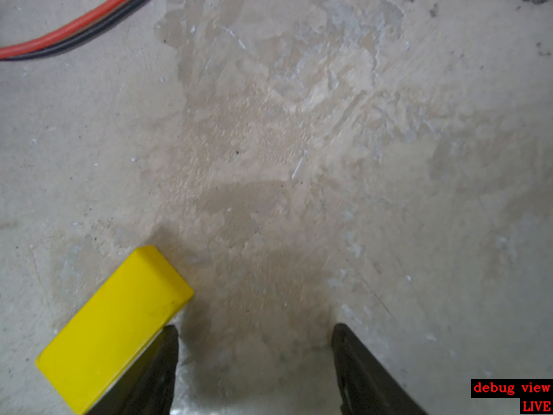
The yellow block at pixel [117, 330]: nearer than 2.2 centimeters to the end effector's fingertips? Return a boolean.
False
